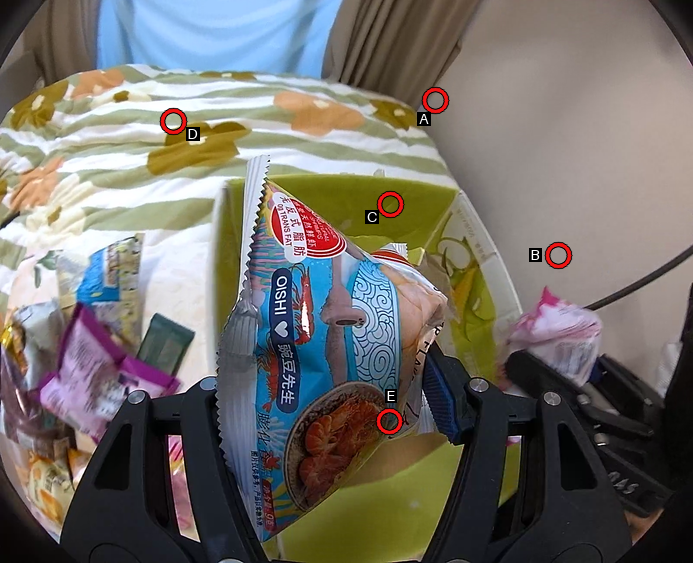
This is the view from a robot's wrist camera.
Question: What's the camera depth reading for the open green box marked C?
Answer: Looks like 11.4 in.

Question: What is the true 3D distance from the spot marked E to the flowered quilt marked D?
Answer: Looks like 36.0 in.

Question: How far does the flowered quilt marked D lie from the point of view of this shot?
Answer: It's roughly 23.8 in from the lens.

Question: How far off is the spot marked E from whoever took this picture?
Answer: 3.5 in from the camera.

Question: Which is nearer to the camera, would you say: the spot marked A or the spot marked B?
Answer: The spot marked B is closer.

